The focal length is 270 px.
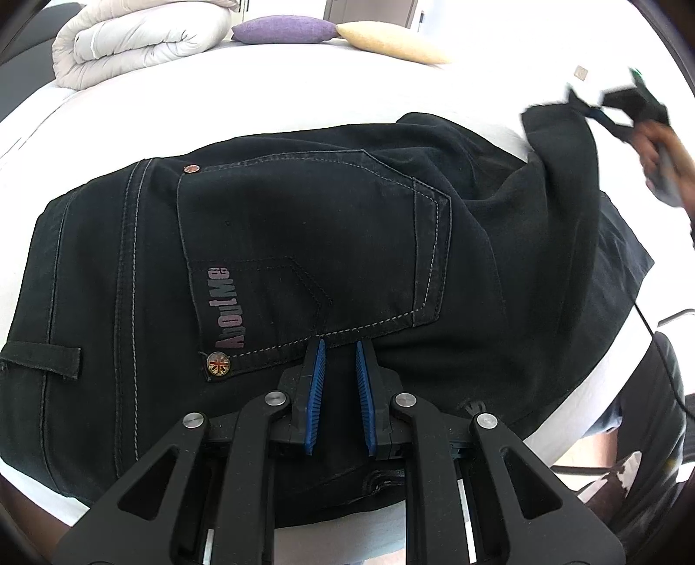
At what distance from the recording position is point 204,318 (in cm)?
10.6

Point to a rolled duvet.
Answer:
(143, 39)

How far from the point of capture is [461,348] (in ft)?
0.419

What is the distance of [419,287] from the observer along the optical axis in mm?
134

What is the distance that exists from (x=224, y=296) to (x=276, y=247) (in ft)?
0.111

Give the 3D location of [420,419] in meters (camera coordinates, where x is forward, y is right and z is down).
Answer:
(0.069, 0.023, 0.040)

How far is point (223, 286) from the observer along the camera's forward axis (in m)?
0.114

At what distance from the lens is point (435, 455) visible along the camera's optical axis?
54 mm

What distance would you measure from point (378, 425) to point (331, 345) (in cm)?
5.4

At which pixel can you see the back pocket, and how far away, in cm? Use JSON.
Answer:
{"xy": [312, 248], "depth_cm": 12.7}

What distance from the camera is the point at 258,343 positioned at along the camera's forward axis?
113mm

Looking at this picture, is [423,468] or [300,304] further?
[300,304]

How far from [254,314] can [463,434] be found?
0.312 feet

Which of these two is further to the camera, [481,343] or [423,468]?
[481,343]

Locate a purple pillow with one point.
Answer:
(282,30)

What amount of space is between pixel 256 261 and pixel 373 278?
0.184 ft

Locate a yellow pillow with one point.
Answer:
[391, 41]

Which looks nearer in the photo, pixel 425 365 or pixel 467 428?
pixel 467 428

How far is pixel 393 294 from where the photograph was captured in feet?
0.428

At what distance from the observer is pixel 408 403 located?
0.076 m

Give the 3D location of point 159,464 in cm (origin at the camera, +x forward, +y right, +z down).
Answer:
(4.6, -4.8, 4.7)
